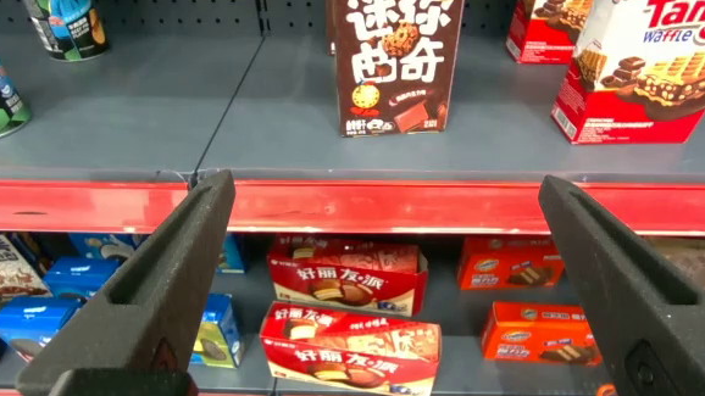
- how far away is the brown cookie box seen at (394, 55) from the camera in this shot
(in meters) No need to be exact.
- 0.29 m
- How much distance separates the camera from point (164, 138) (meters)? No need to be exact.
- 0.33 m
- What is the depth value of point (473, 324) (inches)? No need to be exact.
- 25 in
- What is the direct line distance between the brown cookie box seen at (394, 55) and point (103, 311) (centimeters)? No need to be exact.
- 26 cm
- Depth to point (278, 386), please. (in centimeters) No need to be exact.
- 57 cm
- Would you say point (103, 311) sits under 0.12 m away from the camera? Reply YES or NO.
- YES
